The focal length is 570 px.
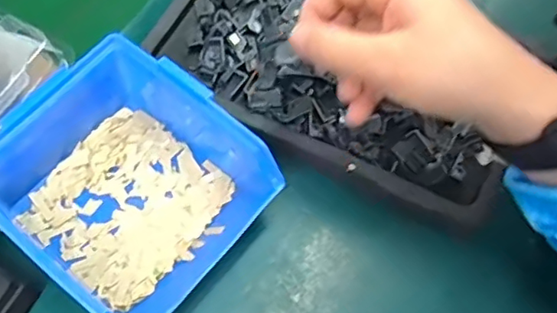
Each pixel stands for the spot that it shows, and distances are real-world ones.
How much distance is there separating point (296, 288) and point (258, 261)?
0.093 feet

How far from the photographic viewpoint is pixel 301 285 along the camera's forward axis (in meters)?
0.338

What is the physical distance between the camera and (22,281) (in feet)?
1.005

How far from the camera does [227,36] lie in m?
0.383

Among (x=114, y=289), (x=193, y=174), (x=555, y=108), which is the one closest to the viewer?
(x=555, y=108)

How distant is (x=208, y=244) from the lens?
32.6cm

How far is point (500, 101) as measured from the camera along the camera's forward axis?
0.260 meters

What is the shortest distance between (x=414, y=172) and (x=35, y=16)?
0.573 m

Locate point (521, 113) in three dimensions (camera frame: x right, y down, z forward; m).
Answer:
(0.109, -0.019, 0.259)

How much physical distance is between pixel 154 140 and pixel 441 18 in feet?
0.641

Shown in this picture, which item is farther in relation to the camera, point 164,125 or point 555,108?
point 164,125

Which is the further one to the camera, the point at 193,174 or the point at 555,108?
the point at 193,174

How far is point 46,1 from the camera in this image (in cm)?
71.6

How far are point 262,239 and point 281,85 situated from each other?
10.1cm

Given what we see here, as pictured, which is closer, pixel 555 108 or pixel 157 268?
pixel 555 108

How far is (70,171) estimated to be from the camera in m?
0.353

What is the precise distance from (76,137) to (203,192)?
9.0 centimetres

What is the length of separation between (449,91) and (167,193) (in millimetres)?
180

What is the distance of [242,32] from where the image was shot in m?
0.387

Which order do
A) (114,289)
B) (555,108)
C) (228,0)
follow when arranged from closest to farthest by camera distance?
(555,108), (114,289), (228,0)

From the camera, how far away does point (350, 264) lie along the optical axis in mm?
349

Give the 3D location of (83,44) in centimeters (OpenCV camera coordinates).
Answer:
(-26.1, -14.9, 75.0)

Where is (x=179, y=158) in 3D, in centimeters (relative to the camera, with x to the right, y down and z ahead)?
(-6.4, 0.2, 36.5)
